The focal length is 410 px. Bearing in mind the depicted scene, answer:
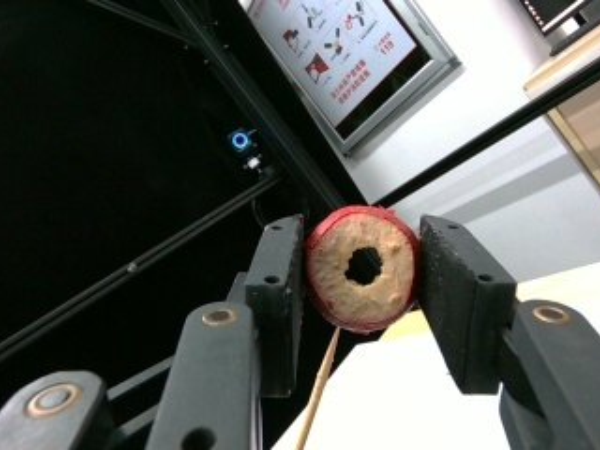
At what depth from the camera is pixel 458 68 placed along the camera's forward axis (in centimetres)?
130.7

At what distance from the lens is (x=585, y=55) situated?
1.091 m

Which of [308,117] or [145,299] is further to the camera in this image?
[308,117]

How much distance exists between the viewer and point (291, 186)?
1.581 meters

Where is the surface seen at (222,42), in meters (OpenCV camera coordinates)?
(-0.284, -0.676, 1.524)

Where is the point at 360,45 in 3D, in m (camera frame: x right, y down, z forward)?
(0.224, -0.653, 1.468)

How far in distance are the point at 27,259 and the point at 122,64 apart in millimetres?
701

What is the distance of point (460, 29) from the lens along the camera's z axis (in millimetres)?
1258

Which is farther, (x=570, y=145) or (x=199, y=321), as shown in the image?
(x=570, y=145)

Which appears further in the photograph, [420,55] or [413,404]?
[420,55]

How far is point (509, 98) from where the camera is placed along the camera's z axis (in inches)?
49.16

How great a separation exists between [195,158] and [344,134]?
1.975 feet

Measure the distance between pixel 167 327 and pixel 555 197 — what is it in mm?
1315

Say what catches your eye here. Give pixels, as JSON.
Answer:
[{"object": "cored red fruit", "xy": [364, 269]}]

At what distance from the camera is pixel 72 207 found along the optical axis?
4.056ft

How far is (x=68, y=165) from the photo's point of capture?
1258mm

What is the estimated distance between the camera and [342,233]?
89 mm

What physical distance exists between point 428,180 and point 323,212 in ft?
1.441
